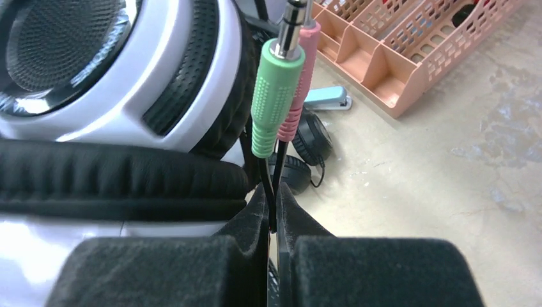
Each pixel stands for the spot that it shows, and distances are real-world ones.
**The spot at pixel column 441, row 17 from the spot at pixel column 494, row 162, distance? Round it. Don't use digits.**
Twenty-eight centimetres.

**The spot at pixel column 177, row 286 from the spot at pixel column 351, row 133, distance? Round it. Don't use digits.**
Fifty-three centimetres.

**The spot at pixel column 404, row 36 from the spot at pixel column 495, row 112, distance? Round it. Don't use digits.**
Nineteen centimetres.

